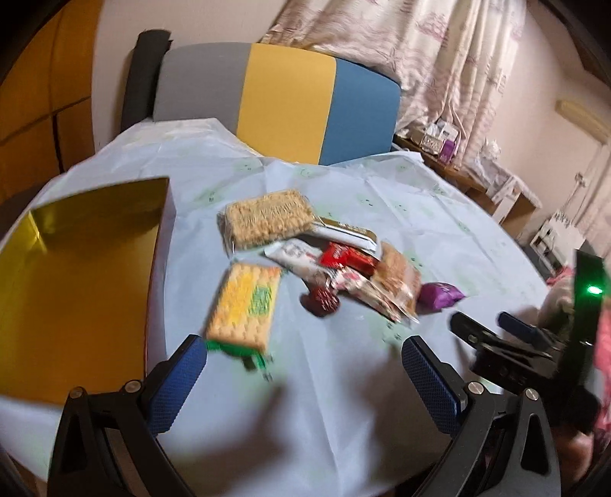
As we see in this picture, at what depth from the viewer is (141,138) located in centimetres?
49.7

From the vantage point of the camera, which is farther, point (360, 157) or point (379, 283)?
point (360, 157)

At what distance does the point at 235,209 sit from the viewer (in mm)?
278

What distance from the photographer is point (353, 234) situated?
0.286 metres

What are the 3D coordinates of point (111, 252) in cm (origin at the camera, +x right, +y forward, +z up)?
(-23.3, 21.5, 1.7)

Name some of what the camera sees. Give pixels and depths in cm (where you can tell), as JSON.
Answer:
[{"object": "oat bar pack", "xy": [267, 220], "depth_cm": 26.7}, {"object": "gold-lined tin", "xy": [76, 275]}, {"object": "red date", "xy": [320, 301], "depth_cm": 22.6}, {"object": "yellow cracker pack", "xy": [246, 306], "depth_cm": 19.2}, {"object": "red wrapper", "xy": [343, 258], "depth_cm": 25.0}, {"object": "purple packet", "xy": [438, 294], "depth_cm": 23.4}]

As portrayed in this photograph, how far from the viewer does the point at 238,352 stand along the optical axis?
0.567 ft

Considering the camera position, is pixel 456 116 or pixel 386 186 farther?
pixel 456 116

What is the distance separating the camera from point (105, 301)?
0.174 meters

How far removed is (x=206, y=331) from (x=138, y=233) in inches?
6.86

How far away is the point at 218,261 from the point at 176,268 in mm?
47

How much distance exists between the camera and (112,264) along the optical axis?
0.673 ft

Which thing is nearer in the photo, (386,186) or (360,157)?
(386,186)

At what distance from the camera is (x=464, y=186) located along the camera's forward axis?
44.15 inches

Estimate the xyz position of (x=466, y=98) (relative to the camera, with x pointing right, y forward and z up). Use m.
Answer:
(1.030, 0.910, 1.060)

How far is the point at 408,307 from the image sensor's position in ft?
0.776

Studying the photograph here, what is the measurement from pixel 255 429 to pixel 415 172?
1.021 meters

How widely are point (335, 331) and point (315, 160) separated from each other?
0.939 meters
